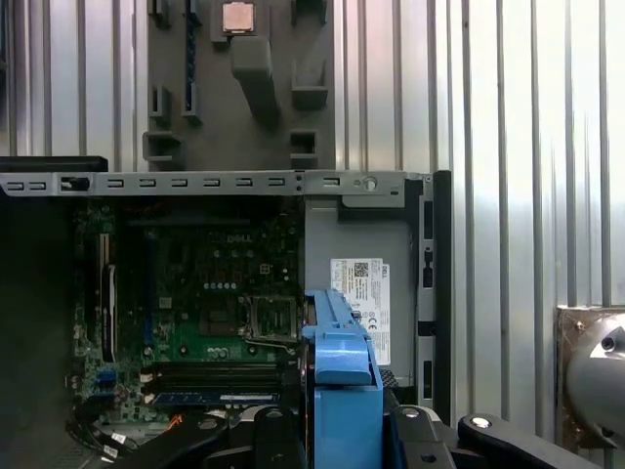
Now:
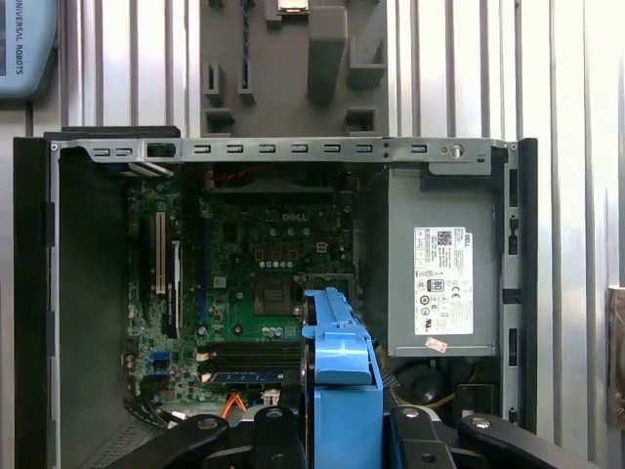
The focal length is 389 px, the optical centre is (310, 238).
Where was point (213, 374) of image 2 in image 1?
[157, 395]
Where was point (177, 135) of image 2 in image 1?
[102, 164]
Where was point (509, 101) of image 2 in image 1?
[457, 120]
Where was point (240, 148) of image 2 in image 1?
[153, 182]
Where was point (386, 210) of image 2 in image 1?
[305, 241]
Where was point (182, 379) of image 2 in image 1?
[128, 399]
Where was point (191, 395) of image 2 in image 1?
[137, 415]
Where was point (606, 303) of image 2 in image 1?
[554, 323]
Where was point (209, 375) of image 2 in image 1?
[152, 396]
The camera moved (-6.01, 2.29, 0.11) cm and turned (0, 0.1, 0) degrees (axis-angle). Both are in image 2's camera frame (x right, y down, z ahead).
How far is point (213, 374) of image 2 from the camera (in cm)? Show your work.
Match in image 1: (157, 395)
Lens distortion: small
Without the rotation = (157, 395) rotated by (0, -0.1, 0) degrees = (156, 395)
Parallax in x = 156 − 213 = -57 px
Pixels from centre = 156 − 310 = -154 px
Depth = (focal length × move right − pixels from centre × move ahead) ÷ parallax = (389 × (-6.01) − (-154) × 0.11) ÷ (-57) = (-2337.89 − (-16.94)) ÷ (-57) = -2320.95 ÷ (-57) = 40.7 cm
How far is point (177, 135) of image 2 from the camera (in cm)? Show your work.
Match in image 1: (102, 164)
Lens distortion: small
Without the rotation = (102, 164) rotated by (0, -0.1, 0) degrees = (101, 164)
Parallax in x = 101 − 177 = -76 px
Pixels from centre = 101 − 310 = -209 px
Depth = (focal length × move right − pixels from centre × move ahead) ÷ parallax = (389 × (-6.01) − (-209) × 0.11) ÷ (-76) = (-2337.89 − (-22.99)) ÷ (-76) = -2314.9 ÷ (-76) = 30.5 cm
